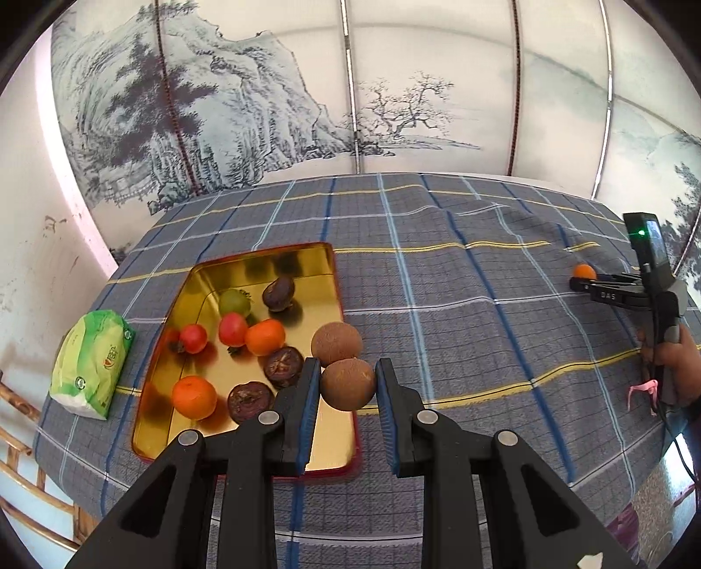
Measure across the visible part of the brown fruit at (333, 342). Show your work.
True size ≈ 2.6 cm
Edge pixels: (311, 349), (360, 335)
Size in the image = √((360 − 311)² + (349 − 335)²) = 51 px
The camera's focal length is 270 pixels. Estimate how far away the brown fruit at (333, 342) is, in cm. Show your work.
Depth = focal length × true size ÷ size in the image = 270 × 2.6 ÷ 51 = 13.8 cm
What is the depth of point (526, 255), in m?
0.339
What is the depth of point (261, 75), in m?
0.496
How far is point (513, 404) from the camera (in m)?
0.191
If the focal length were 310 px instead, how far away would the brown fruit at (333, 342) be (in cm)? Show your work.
Depth = focal length × true size ÷ size in the image = 310 × 2.6 ÷ 51 = 15.8 cm
